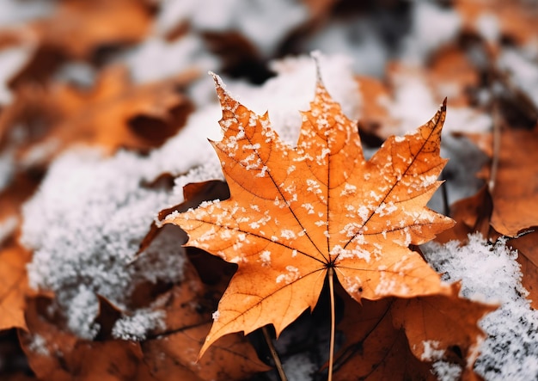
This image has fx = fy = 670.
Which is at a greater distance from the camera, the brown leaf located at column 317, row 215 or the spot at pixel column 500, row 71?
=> The spot at pixel column 500, row 71.
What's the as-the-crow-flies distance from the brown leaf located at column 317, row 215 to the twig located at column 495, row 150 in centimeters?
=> Around 9.4 centimeters.
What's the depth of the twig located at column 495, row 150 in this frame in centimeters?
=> Around 27.1 centimeters.
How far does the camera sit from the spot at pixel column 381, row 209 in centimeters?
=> Around 22.1 centimeters.
